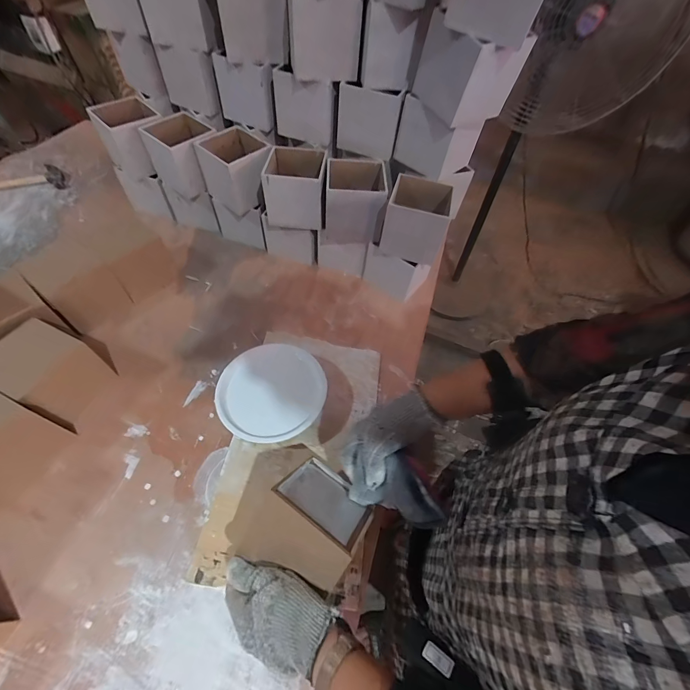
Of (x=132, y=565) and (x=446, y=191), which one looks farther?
(x=446, y=191)

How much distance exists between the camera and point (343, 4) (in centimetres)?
53.0

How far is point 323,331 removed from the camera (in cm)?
68.3

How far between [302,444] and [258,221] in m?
0.509

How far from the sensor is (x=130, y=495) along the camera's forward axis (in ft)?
1.627

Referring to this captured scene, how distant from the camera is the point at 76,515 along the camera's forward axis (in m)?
0.476

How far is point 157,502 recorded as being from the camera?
1.617 ft

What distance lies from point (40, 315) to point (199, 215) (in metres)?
0.402

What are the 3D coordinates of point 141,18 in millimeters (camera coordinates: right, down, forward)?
(-394, -632, 646)

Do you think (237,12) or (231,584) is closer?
(231,584)

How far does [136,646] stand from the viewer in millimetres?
404

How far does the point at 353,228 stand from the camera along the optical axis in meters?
0.673

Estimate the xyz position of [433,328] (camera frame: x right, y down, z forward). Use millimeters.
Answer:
(396, -73, 1500)

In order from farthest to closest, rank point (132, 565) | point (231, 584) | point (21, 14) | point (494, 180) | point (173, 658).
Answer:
point (21, 14), point (494, 180), point (132, 565), point (173, 658), point (231, 584)

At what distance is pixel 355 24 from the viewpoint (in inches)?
21.69

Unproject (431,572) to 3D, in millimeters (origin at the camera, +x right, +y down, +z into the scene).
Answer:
(93, 244, 358)

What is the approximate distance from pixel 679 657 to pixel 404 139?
0.702 m

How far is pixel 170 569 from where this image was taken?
448 millimetres

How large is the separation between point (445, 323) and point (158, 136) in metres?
1.240

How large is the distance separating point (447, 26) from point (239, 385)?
594 mm

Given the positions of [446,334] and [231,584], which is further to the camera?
[446,334]

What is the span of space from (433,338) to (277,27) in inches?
45.17

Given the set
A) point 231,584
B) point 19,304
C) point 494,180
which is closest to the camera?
point 231,584
